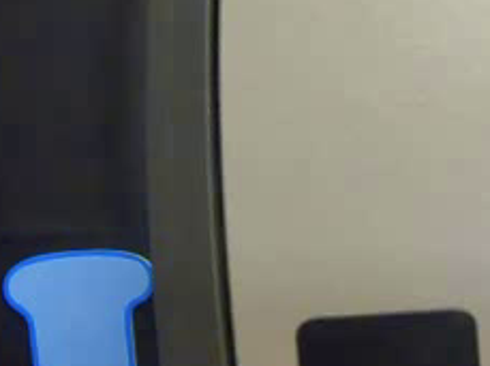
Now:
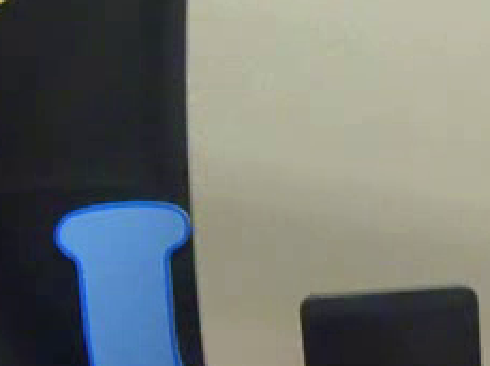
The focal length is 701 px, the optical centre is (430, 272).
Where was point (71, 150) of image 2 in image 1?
[22, 191]
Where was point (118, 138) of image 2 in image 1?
[74, 176]
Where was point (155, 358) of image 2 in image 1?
out of view
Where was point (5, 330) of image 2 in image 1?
out of view
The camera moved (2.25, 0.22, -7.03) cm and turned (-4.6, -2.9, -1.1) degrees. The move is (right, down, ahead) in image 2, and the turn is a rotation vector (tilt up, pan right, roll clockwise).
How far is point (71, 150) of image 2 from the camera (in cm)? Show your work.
Match in image 1: (22, 191)
Lens distortion: too large to triangulate
Depth ≈ 66.9 cm
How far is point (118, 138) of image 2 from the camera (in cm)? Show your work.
Match in image 1: (74, 176)
Lens distortion: too large to triangulate
Depth ≈ 67.2 cm
